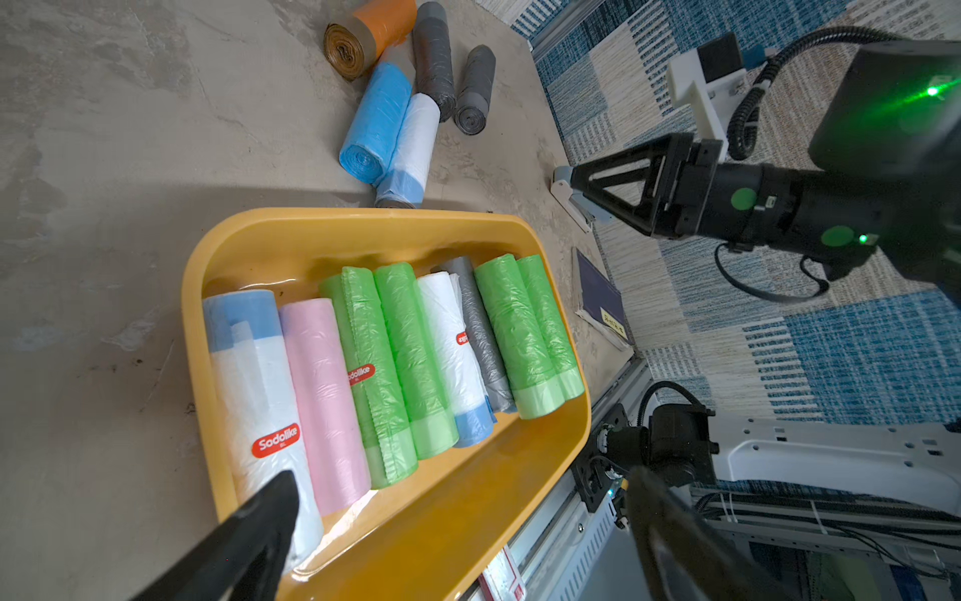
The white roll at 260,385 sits 192 mm from the camera.
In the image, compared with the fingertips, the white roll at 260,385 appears higher.
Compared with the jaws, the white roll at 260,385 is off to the left.
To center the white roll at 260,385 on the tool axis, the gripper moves 116 mm to the left and 43 mm down.
